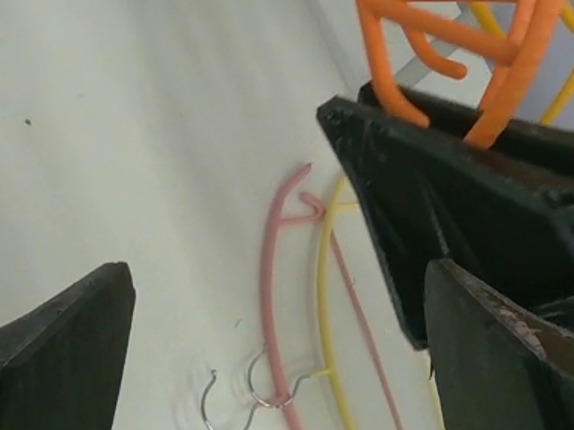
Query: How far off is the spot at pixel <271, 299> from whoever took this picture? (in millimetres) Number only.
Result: 599
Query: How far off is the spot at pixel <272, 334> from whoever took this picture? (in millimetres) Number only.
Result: 587
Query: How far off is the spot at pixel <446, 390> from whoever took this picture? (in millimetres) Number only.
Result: 130
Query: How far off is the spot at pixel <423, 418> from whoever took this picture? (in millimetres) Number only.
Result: 641
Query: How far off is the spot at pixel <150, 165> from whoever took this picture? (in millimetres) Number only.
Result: 595
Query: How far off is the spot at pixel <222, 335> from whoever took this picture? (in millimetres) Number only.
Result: 570
